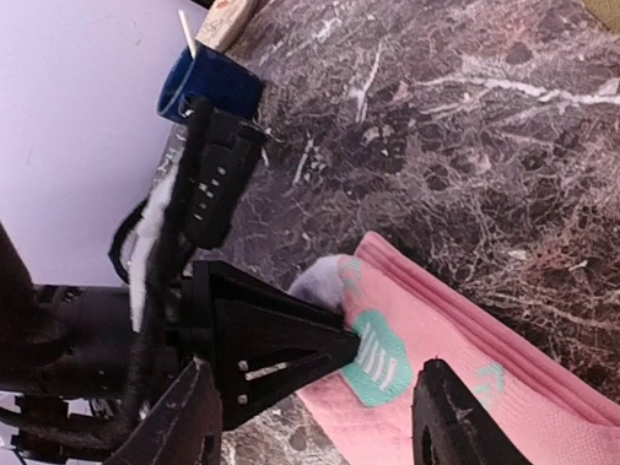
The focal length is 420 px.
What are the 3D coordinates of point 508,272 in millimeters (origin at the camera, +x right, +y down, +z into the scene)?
(88, 18, 172)

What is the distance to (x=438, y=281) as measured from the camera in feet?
0.627

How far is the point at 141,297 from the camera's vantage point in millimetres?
156

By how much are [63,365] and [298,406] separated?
14.5cm

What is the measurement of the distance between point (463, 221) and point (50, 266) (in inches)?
26.08

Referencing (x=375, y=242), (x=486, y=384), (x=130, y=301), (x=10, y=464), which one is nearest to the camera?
(x=486, y=384)

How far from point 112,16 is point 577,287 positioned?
813 millimetres

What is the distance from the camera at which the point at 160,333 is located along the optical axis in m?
0.150

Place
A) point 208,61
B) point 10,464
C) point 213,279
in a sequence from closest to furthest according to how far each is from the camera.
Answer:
point 213,279 → point 208,61 → point 10,464

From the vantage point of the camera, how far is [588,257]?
14.5 cm

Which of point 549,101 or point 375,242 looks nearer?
point 549,101

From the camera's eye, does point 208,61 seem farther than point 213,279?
Yes

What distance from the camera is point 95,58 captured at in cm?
64.0

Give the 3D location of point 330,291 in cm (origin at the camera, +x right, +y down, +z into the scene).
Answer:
(1.1, 3.1, 22.3)

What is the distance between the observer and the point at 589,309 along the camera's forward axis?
0.139m

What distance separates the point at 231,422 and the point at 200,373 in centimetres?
13.1

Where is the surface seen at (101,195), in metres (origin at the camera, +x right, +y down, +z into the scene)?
(-0.362, -0.062, 0.667)

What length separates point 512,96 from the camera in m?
0.194

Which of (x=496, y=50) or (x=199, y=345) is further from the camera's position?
(x=496, y=50)

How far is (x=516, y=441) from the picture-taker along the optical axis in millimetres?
134

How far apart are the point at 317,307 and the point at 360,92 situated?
0.164 meters

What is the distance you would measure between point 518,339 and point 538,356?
1.2 centimetres

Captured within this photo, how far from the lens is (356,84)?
0.302m
